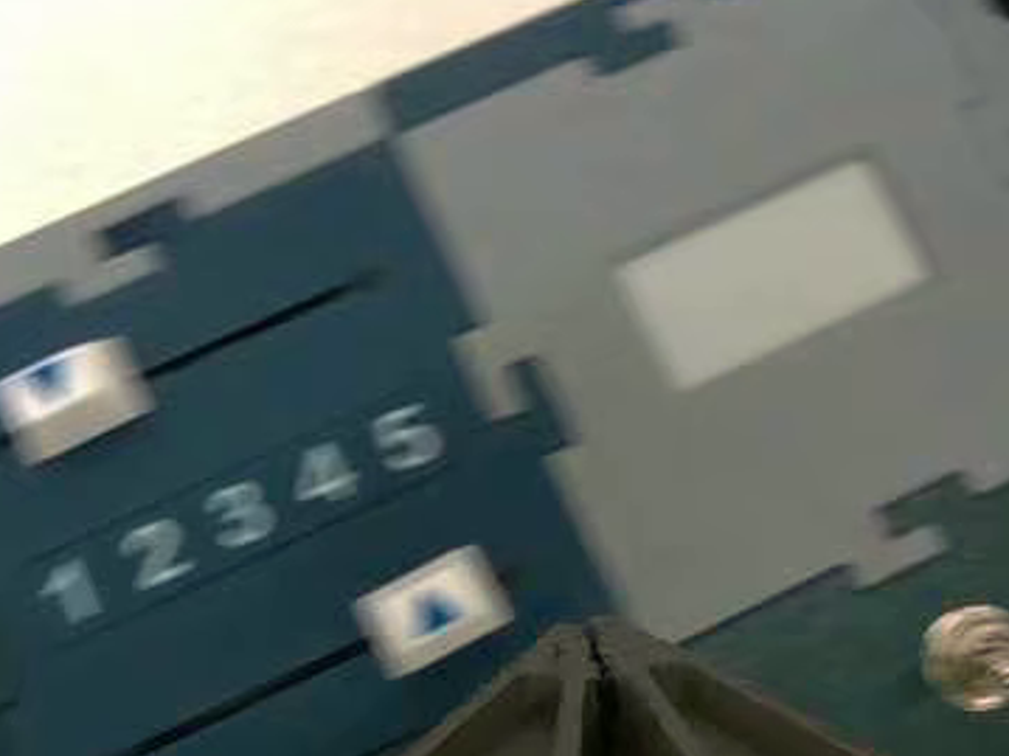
Operator: Determine whether the twin white knob is narrower than 3 centimetres.
Robot: Yes.
Operator: Determine whether the bottom slider is narrower than 3 centimetres.
Robot: Yes.
Operator: How much does the bottom slider measure along its longest side? I need it in centimetres. Roughly is fine. Tell me briefly.
Robot: In real life, the bottom slider is about 2 centimetres long.
